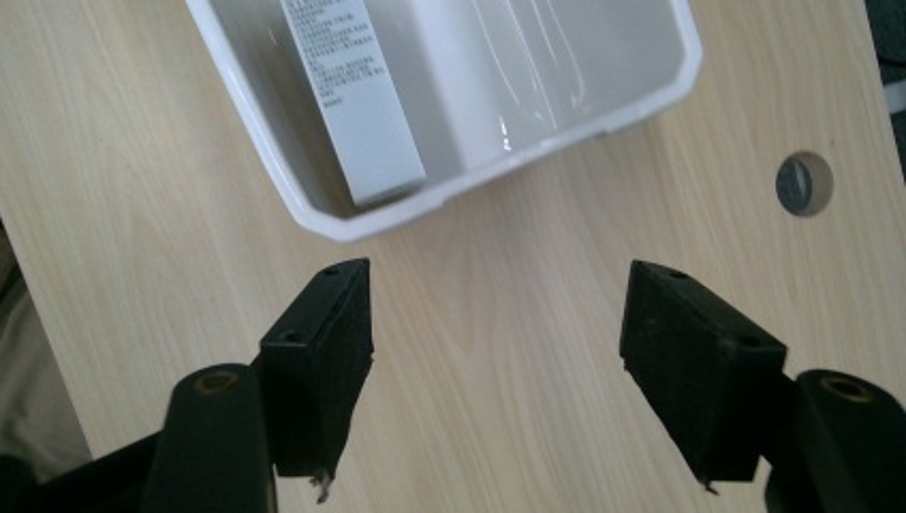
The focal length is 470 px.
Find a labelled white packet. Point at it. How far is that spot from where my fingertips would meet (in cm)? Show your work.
Where the fingertips would meet: at (489, 283), depth ≈ 11.2 cm
Labelled white packet: at (353, 97), depth ≈ 20.4 cm
Forward = object depth − fingertip depth = 20.4 − 11.2 = 9.2 cm
Right of the fingertips ≈ -5.2 cm
Down from the fingertips ≈ -7.7 cm
Total distance = √(forward² + right² + down²) = √(9.2² + (-5.2)² + (-7.7)²) = 13.1 cm
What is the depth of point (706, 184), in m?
0.334
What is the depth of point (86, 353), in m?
0.276
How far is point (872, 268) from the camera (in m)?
0.357
